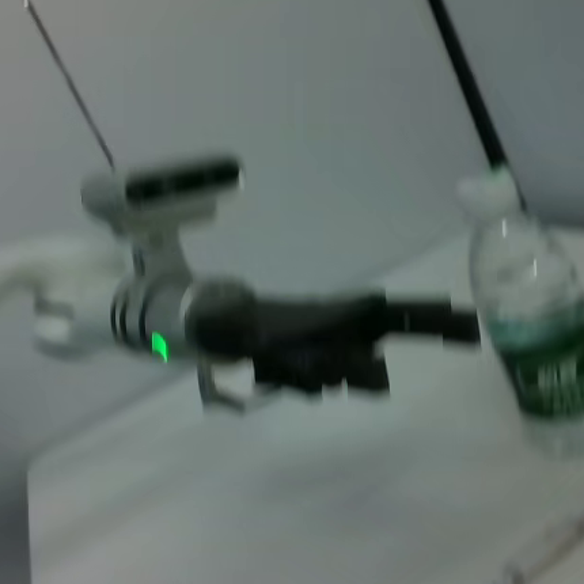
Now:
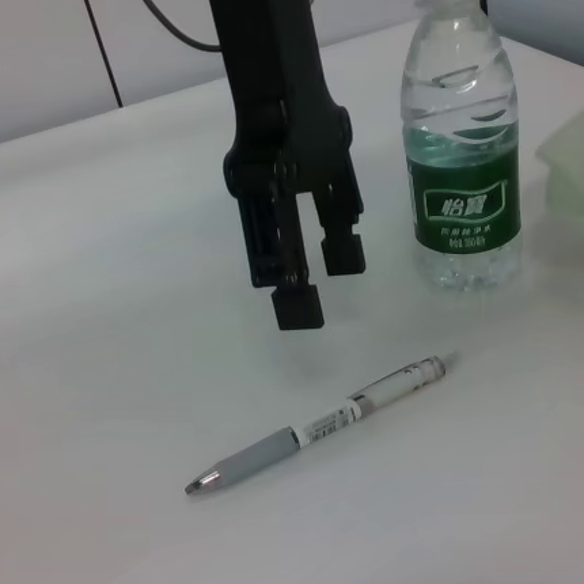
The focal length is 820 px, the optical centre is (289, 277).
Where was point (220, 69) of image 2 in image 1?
hidden
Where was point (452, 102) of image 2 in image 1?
[520, 286]
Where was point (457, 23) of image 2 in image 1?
[504, 228]
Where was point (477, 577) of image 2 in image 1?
out of view
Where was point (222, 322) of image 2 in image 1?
[360, 531]
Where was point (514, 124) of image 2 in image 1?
[581, 294]
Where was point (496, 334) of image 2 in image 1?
out of view
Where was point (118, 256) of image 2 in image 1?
[249, 491]
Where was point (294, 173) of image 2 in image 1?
moved
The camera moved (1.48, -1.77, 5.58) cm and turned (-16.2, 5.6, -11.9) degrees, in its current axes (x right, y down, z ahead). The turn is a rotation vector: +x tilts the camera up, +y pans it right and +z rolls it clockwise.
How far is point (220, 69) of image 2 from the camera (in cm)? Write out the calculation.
In image 1: hidden, so can't triangulate
Depth ≈ 88.8 cm
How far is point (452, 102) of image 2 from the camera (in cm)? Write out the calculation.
In image 1: (520, 286)
Lens distortion: small
With the camera's turn undone = (520, 286) rotated by (16.2, -5.6, 11.9) degrees = (459, 93)
Shift in y = 93 − 102 = -9 px, too small to triangulate
Depth ≈ 41.2 cm
